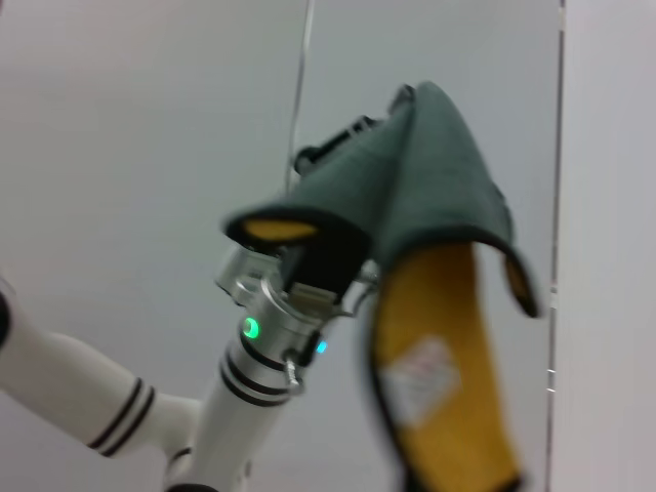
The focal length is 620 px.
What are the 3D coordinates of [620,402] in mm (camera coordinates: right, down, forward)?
(352, 191, 772)

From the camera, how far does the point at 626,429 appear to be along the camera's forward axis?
0.763 metres

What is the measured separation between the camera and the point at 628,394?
769 millimetres

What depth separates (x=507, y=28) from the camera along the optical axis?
910 millimetres

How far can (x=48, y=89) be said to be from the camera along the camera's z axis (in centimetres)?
77.1

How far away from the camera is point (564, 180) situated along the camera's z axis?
88.1cm

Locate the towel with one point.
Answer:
(442, 175)

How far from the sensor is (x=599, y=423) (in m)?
0.784

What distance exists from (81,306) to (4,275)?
0.093m

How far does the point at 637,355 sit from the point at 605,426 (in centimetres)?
9.8

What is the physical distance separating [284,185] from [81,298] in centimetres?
28.1

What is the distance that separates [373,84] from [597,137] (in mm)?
315

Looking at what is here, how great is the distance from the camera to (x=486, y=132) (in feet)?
2.869

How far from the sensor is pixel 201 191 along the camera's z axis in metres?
0.781

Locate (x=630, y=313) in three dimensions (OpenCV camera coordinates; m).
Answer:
(0.370, 0.082, 0.783)
